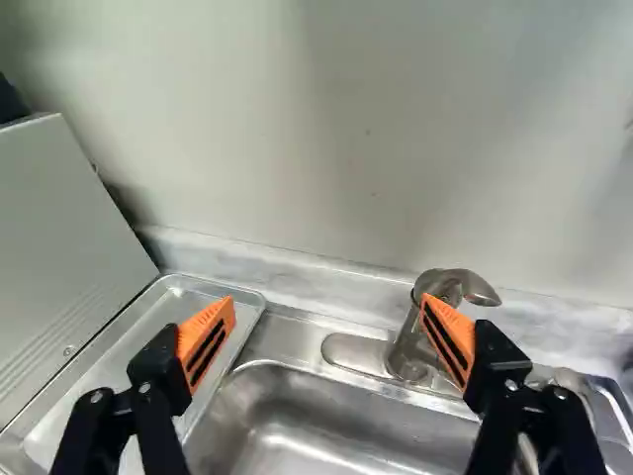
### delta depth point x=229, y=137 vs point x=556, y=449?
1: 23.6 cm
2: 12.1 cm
1: 23.6 cm

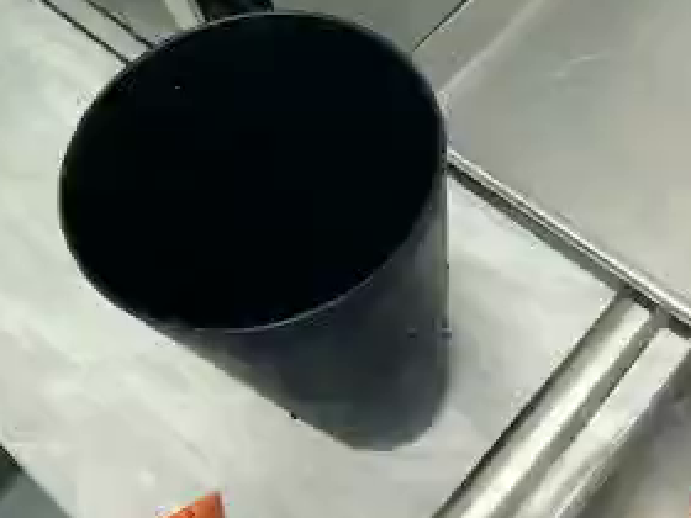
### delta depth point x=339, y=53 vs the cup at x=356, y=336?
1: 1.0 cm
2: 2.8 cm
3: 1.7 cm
2: 2.8 cm

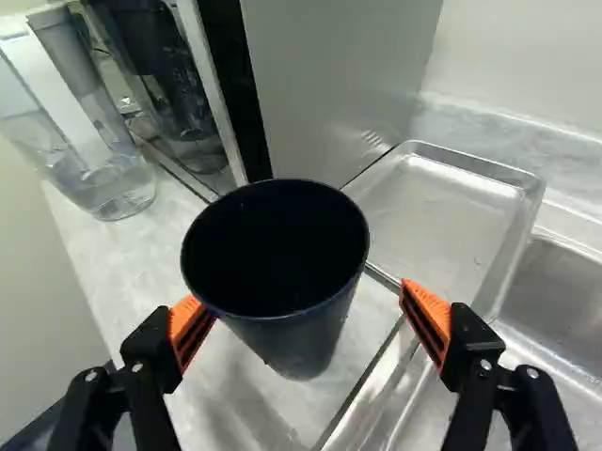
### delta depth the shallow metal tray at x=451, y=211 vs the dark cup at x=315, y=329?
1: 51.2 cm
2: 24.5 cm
2: 24.5 cm

